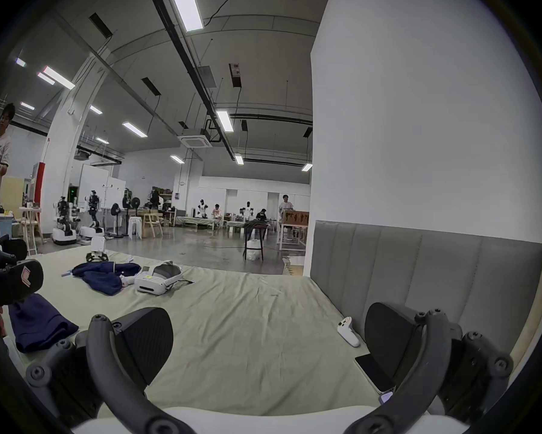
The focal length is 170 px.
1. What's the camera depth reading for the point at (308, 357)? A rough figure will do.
14 inches.
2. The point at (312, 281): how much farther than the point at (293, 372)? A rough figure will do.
28 inches.
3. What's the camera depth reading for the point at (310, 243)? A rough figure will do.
57 inches.
